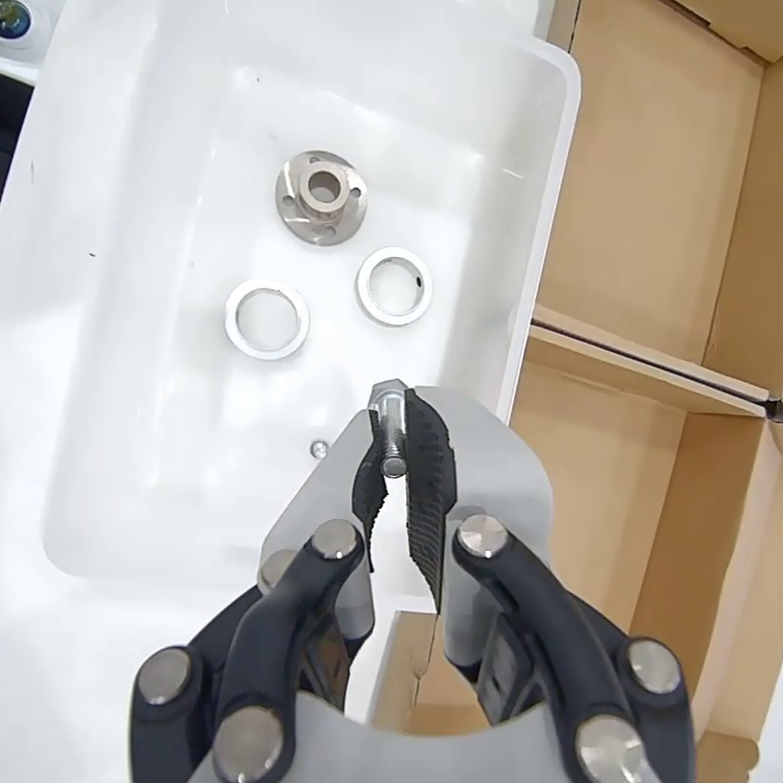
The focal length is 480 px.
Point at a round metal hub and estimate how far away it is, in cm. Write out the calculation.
Position in the image: (324, 192)
Edges: (276, 183), (364, 212)
Size in pixels = √((364 - 276)² + (212 - 183)²) = 93 px
Physical size ≈ 5.4 cm
Distance from the camera = focal length · physical size / size in pixels = 480 · 5.4 / 93 = 27.9 cm
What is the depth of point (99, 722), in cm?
29.6
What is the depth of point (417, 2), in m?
0.226
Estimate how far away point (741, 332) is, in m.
0.376
